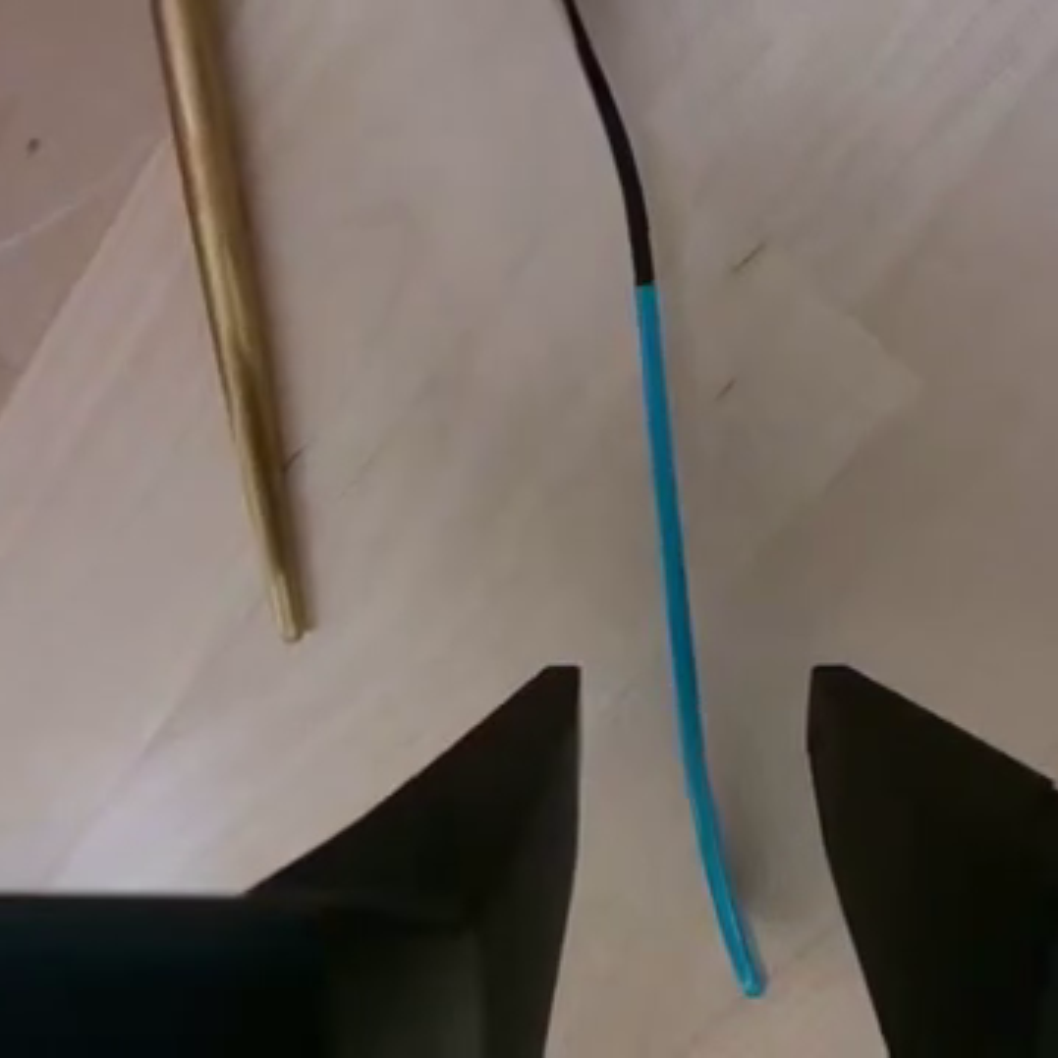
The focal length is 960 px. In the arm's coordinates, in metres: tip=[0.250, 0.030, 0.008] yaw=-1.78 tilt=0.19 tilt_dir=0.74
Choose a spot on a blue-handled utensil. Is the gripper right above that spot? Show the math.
Blue-handled utensil: pixel (667, 529)
Where the gripper would land: (702, 643)
Error right in the image ≈ -0.005 m
Error up in the image ≈ 0.016 m
Image right, in the arm's axes = (cos(yaw), sin(yaw)) = (cos(-1.78), sin(-1.78)) = (-0.208, -0.978)
Image up, in the arm's axes = (-sin(yaw), cos(yaw)) = (0.978, -0.208)
Move = error right × image right + error up × image up = -0.005 × (-0.208, -0.978) + 0.016 × (0.978, -0.208) = (0.017, 0.002) m
Target = tip + move = (0.250, 0.030) + (0.017, 0.002) = (0.267, 0.032) m
Length of the move = √(0.017² + 0.002²) = 0.017 m
Lined up (within 0.02 m)? 0.017 < 0.02, so yes
